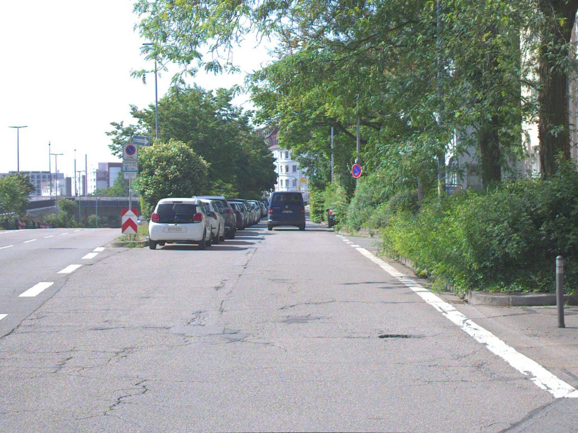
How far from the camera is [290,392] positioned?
30.8 feet

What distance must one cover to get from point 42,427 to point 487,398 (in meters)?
3.28

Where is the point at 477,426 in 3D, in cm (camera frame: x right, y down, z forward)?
(122, 136, 803)

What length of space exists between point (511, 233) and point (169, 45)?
7.82m

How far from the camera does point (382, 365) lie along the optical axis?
35.7 ft

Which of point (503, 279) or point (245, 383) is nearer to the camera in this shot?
point (245, 383)

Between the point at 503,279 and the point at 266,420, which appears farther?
the point at 503,279

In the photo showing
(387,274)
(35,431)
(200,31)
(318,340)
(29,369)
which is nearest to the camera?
(35,431)

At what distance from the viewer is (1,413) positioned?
8456mm

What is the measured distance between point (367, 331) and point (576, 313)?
135 inches

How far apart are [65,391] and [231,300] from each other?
8246 millimetres

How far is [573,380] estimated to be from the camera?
1011cm

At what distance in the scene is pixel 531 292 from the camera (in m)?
17.2

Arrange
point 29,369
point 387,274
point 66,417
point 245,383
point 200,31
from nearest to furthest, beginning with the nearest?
point 66,417
point 245,383
point 29,369
point 200,31
point 387,274

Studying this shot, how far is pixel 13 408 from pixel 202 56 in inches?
562

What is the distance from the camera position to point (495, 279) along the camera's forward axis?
1777cm

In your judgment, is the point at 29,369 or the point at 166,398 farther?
the point at 29,369

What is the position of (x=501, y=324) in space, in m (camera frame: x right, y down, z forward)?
(2.48, 1.26, 14.42)

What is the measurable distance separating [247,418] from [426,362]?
317 centimetres

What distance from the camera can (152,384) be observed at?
31.8 ft

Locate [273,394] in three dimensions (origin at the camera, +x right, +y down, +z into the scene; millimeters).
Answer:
(-119, 1331, 9293)

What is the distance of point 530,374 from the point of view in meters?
10.4

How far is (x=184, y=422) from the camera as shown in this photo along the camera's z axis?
822 centimetres
